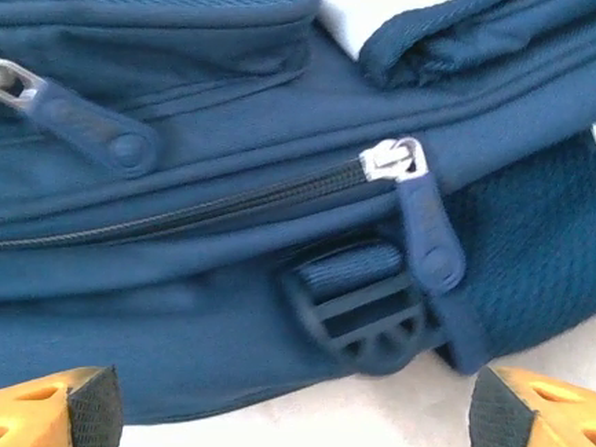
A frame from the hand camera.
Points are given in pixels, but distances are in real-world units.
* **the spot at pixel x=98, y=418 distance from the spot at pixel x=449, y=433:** 13.5 cm
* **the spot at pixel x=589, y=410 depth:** 7.6 cm
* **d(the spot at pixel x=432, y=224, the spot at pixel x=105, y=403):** 9.0 cm
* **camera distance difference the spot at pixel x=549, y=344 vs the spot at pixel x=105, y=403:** 9.9 cm
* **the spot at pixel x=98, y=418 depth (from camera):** 8.6 cm
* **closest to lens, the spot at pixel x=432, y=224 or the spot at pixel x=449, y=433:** the spot at pixel x=432, y=224
